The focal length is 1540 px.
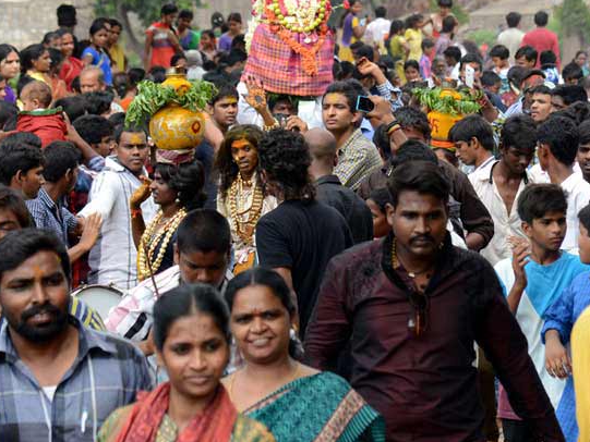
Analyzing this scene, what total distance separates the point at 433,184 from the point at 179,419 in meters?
1.59

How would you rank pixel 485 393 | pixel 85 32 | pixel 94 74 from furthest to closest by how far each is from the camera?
pixel 85 32, pixel 94 74, pixel 485 393

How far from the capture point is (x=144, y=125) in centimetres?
881

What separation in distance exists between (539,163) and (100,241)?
2.54 meters

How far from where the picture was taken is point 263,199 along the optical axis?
7443mm

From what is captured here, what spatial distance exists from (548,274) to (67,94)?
25.7 ft

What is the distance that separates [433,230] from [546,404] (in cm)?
70

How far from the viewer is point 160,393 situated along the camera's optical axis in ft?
12.9

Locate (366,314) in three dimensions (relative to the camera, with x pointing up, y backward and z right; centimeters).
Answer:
(-31, -516, 24)

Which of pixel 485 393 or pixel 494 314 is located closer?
pixel 494 314

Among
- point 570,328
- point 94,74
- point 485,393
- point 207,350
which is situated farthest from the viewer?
point 94,74

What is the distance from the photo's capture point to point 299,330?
21.3 ft

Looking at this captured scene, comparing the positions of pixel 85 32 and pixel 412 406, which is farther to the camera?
pixel 85 32

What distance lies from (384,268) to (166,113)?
146 inches

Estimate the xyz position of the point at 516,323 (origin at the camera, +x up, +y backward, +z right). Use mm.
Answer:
(-352, -5241, 756)

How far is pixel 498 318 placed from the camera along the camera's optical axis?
203 inches

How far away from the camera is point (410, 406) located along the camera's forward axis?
5.05 meters

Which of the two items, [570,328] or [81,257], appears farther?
[81,257]

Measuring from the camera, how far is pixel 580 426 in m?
4.61

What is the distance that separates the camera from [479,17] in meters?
42.0

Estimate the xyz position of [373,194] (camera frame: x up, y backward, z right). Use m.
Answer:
(0.13, -7.64, 0.39)

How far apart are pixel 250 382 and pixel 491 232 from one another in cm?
325

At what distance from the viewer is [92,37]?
52.1ft
